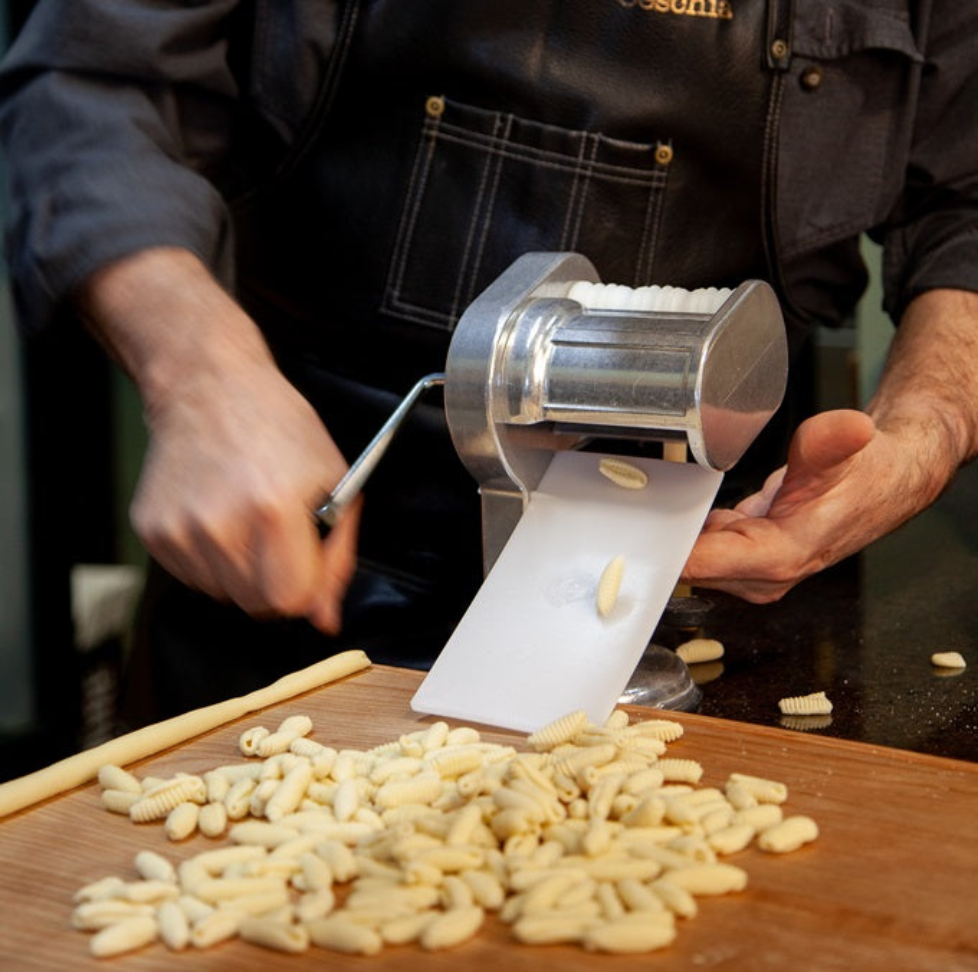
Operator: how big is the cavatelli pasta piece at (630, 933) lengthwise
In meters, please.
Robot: around 0.030 metres
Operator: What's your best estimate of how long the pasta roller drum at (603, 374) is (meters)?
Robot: Around 0.137 metres long.
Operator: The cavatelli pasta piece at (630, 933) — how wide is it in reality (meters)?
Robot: That'd be about 0.012 metres.
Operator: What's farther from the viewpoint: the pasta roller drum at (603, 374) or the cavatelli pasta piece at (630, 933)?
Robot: The farther one is the pasta roller drum.
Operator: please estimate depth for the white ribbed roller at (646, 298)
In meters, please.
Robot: 0.913 metres from the camera.
